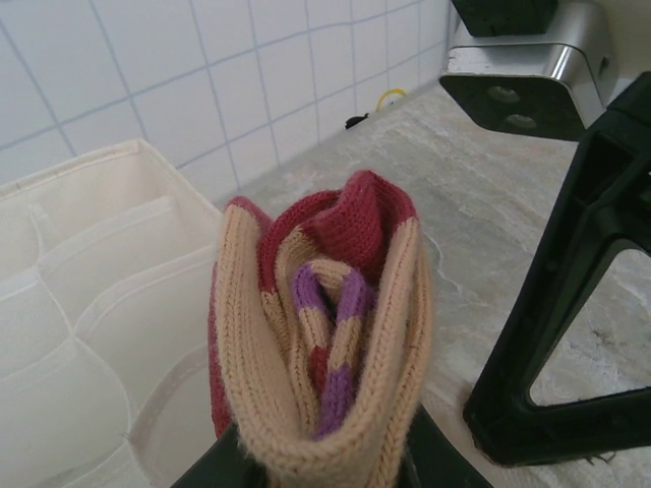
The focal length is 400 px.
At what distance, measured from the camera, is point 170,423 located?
21.5cm

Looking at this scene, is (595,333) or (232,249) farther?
(595,333)

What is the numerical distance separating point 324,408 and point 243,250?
0.035 metres

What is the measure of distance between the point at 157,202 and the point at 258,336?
0.769ft

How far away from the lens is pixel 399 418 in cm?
6.5

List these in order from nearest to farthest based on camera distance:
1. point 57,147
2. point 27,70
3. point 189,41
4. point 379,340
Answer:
1. point 379,340
2. point 27,70
3. point 57,147
4. point 189,41

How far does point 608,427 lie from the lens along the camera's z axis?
0.082 meters

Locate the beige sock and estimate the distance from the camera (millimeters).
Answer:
(326, 315), 77 millimeters

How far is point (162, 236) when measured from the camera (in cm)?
27.6

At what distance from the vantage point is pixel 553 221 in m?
0.089

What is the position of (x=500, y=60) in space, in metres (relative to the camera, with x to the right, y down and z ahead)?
(0.051, -0.054, 0.115)

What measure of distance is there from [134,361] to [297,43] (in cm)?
36.1

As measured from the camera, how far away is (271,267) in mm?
84

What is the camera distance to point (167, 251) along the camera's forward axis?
0.275 m

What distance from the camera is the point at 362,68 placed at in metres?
0.524

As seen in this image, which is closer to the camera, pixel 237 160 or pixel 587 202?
pixel 587 202

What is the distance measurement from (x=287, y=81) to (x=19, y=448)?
392mm

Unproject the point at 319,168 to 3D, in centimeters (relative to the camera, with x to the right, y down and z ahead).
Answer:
(-0.5, -8.3, 42.8)
